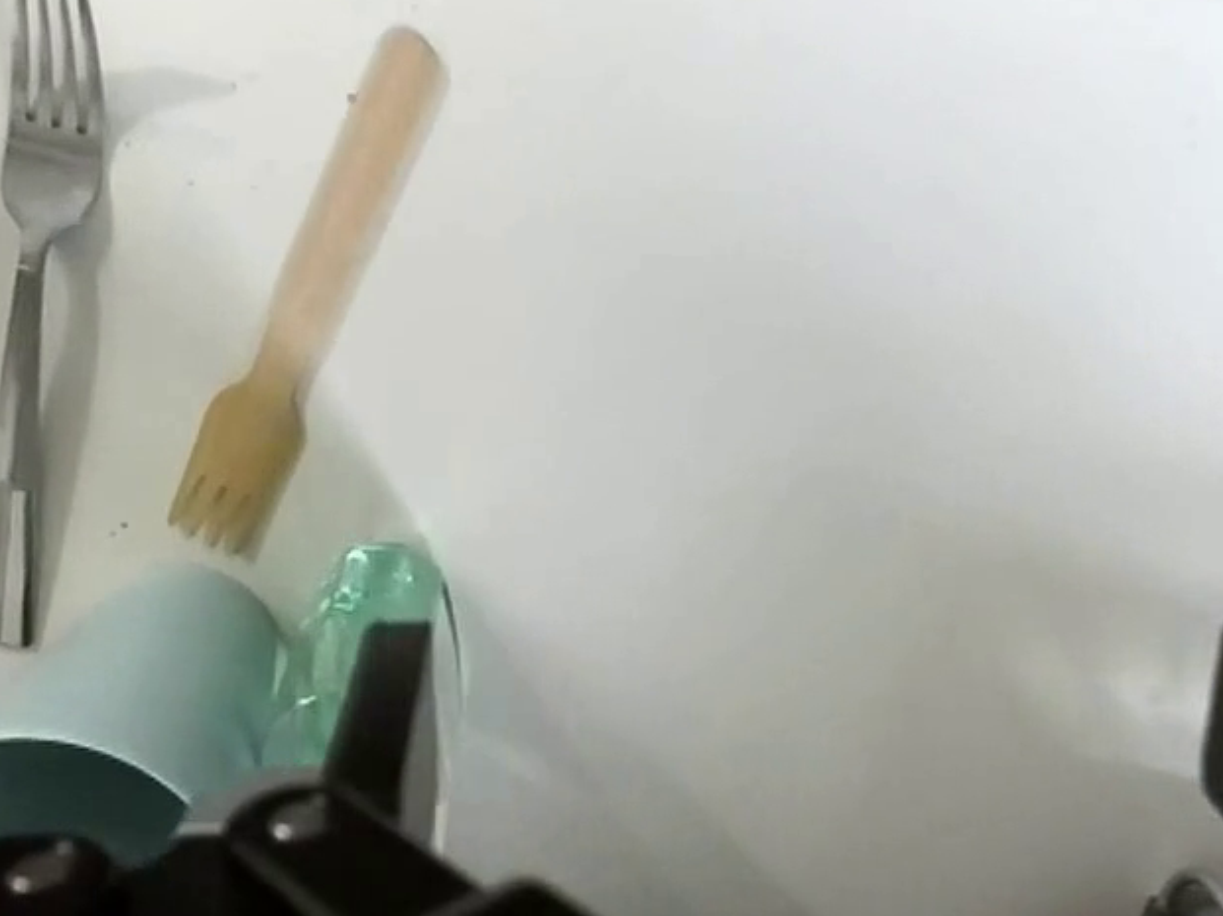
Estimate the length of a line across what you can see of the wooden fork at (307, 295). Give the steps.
True size ≈ 15.9 cm
Endpoints: (209, 539), (415, 32)
Size in pixels = √((415 - 209)² + (539 - 32)²) = 547 px
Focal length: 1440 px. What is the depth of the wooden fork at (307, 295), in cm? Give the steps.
Distance = focal length · true size / size in pixels = 1440 · 15.9 / 547 = 41.9 cm
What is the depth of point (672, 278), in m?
0.404
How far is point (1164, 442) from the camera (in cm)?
42.0
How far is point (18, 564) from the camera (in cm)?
43.7
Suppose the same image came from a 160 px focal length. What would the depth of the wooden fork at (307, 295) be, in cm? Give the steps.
Distance = focal length · true size / size in pixels = 160 · 15.9 / 547 = 4.7 cm
